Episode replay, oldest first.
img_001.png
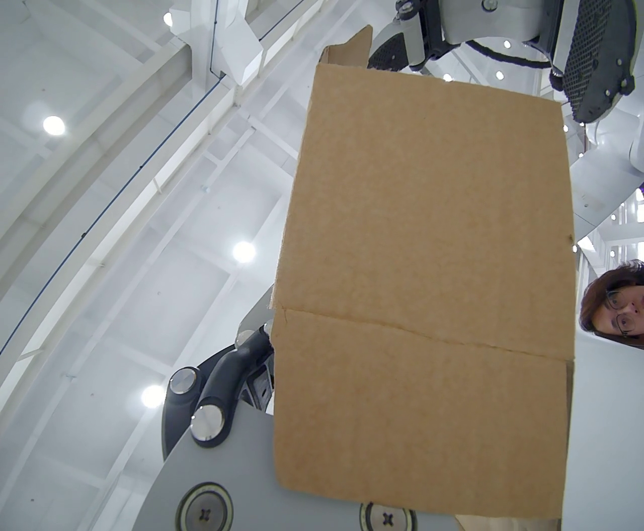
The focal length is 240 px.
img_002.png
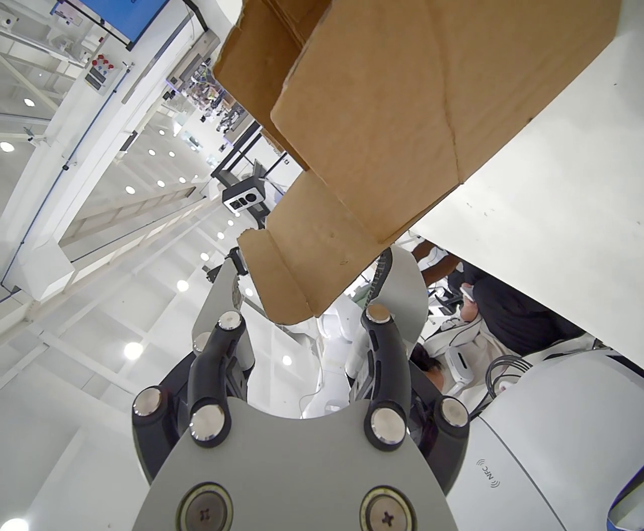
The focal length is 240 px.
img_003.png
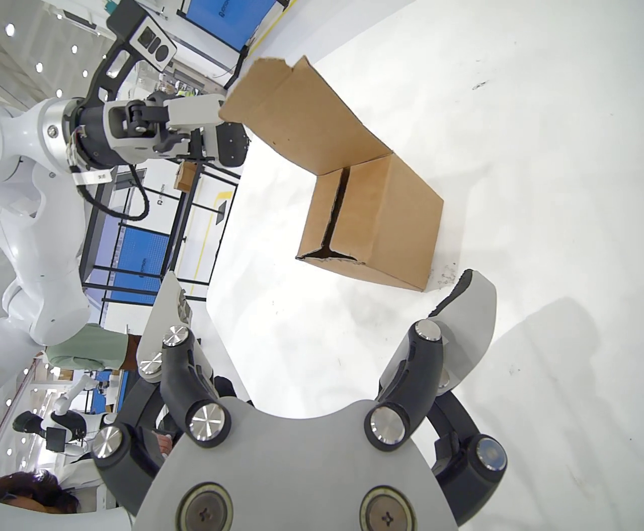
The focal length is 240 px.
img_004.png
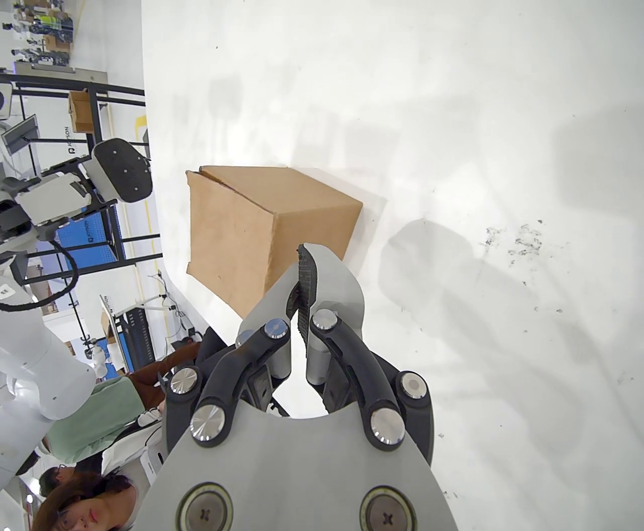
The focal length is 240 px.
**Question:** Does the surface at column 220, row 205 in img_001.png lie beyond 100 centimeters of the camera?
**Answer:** yes

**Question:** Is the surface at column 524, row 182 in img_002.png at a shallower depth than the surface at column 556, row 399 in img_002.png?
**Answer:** yes

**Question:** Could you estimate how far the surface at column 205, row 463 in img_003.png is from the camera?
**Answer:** 5 centimeters

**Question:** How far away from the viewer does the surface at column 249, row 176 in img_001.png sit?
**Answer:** 332 centimeters

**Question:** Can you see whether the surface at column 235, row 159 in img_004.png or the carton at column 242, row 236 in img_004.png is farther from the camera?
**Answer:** the surface at column 235, row 159 in img_004.png

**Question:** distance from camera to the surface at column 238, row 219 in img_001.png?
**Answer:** 328 centimeters

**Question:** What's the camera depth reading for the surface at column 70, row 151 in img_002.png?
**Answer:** 238 centimeters

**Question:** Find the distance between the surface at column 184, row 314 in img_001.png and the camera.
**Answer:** 312 centimeters

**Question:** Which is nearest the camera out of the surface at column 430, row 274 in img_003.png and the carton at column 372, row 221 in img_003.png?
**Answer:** the carton at column 372, row 221 in img_003.png

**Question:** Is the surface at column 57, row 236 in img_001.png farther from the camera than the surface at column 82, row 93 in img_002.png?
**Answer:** yes

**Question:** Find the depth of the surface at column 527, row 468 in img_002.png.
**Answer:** 28 centimeters

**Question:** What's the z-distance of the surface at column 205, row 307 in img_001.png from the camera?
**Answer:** 319 centimeters

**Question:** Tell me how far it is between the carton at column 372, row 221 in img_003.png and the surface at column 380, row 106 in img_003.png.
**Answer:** 21 centimeters

